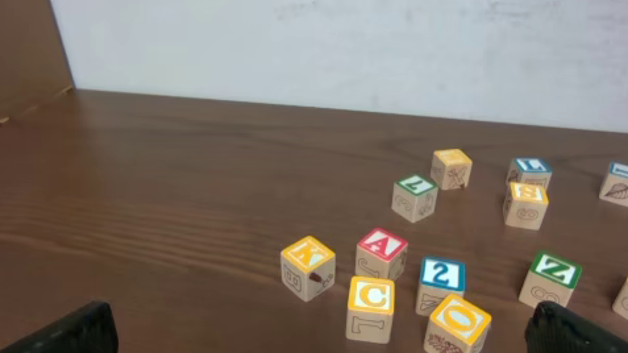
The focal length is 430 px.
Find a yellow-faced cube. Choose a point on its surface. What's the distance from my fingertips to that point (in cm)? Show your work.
Where the fingertips would meet: pixel (313, 327), depth ≈ 9.5 cm
Yellow-faced cube: pixel (307, 258), depth ≈ 31.0 cm
Forward = object depth - fingertip depth = 31.0 - 9.5 = 21.5 cm
Right of the fingertips ≈ -0.6 cm
Down from the fingertips ≈ 2.6 cm
Distance = √(forward² + right² + down²) = √(21.5² + (-0.6)² + 2.6²) = 21.7 cm
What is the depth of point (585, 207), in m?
0.420
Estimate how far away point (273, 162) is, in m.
0.491
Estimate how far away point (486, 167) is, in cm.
48.5
